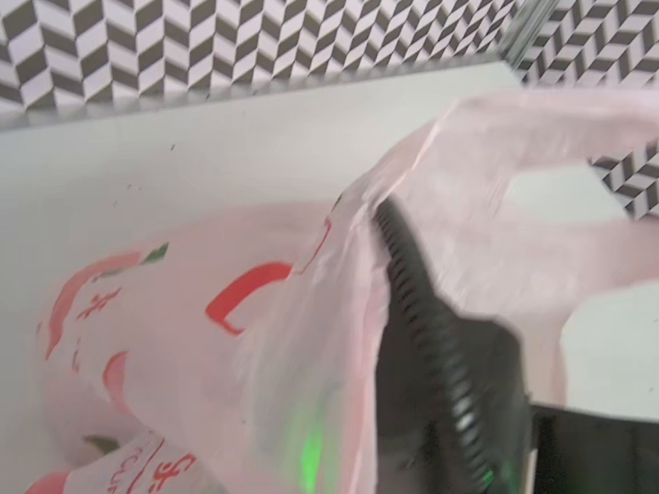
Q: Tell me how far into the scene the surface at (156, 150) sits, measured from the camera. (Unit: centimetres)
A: 45.5 cm
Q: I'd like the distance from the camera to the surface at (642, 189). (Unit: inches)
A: 27.1 in
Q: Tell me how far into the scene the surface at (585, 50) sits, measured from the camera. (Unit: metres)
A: 0.699 m
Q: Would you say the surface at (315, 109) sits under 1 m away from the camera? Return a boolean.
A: true
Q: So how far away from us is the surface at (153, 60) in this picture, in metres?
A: 0.463 m
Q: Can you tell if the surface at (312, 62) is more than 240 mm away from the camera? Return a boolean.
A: true
